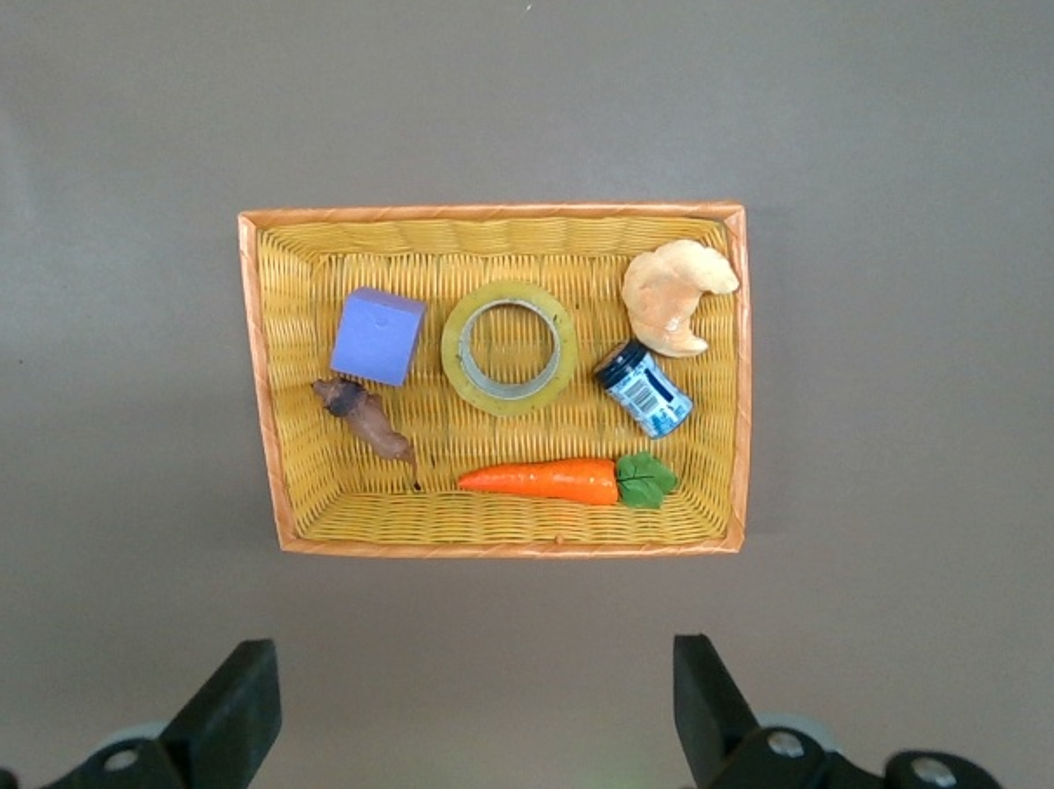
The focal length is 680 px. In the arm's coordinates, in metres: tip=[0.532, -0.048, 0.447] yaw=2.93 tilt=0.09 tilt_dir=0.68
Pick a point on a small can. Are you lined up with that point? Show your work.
Small can: at (628, 374)
Where the gripper would land: (531, 382)
Gap right in the image ~ 0.080 m
Gap up in the image ~ 0.008 m
Image right, in the arm's axes = (cos(yaw), sin(yaw)) = (cos(2.93), sin(2.93)) = (-0.978, 0.210)
Image up, in the arm's axes = (-sin(yaw), cos(yaw)) = (-0.210, -0.978)
Move = gap right * image right + gap up * image up = 0.080 * (-0.978, 0.210) + 0.008 * (-0.210, -0.978) = (-0.080, 0.009) m
New position = tip + move = (0.532, -0.048) + (-0.080, 0.009) = (0.452, -0.039) m
Distance to move = sqrt((-0.080)**2 + 0.009**2) = 0.081 m
Lined up (within 0.02 m)? 0.081 >= 0.02, so no
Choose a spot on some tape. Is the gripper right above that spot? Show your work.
Tape: at (501, 398)
Where the gripper would land: (531, 382)
Gap right in the image ~ -0.024 m
Gap up in the image ~ -0.010 m
Image right, in the arm's axes = (cos(yaw), sin(yaw)) = (cos(2.93), sin(2.93)) = (-0.978, 0.210)
Image up, in the arm's axes = (-sin(yaw), cos(yaw)) = (-0.210, -0.978)
Move = gap right * image right + gap up * image up = -0.024 * (-0.978, 0.210) + (-0.010) * (-0.210, -0.978) = (0.026, 0.005) m
New position = tip + move = (0.532, -0.048) + (0.026, 0.005) = (0.558, -0.043) m
Distance to move = sqrt(0.026**2 + 0.005**2) = 0.026 m
Lined up (within 0.02 m)? 0.026 >= 0.02, so no
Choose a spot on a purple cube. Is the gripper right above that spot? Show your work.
Purple cube: at (381, 322)
Where the gripper would land: (531, 382)
Gap right in the image ~ -0.116 m
Gap up in the image ~ 0.055 m
Image right, in the arm's axes = (cos(yaw), sin(yaw)) = (cos(2.93), sin(2.93)) = (-0.978, 0.210)
Image up, in the arm's axes = (-sin(yaw), cos(yaw)) = (-0.210, -0.978)
Move = gap right * image right + gap up * image up = -0.116 * (-0.978, 0.210) + 0.055 * (-0.210, -0.978) = (0.102, -0.078) m
New position = tip + move = (0.532, -0.048) + (0.102, -0.078) = (0.634, -0.126) m
Distance to move = sqrt(0.102**2 + (-0.078)**2) = 0.128 m
Lined up (within 0.02 m)? 0.128 >= 0.02, so no
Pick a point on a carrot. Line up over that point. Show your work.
Carrot: at (578, 478)
Where the gripper would land: (531, 382)
Gap right in the image ~ 0.040 m
Gap up in the image ~ -0.085 m
Image right, in the arm's axes = (cos(yaw), sin(yaw)) = (cos(2.93), sin(2.93)) = (-0.978, 0.210)
Image up, in the arm's axes = (-sin(yaw), cos(yaw)) = (-0.210, -0.978)
Move = gap right * image right + gap up * image up = 0.040 * (-0.978, 0.210) + (-0.085) * (-0.210, -0.978) = (-0.021, 0.092) m
New position = tip + move = (0.532, -0.048) + (-0.021, 0.092) = (0.511, 0.044) m
Distance to move = sqrt((-0.021)**2 + 0.092**2) = 0.094 m
Lined up before moving (within 0.02 m)? 0.094 >= 0.02, so no
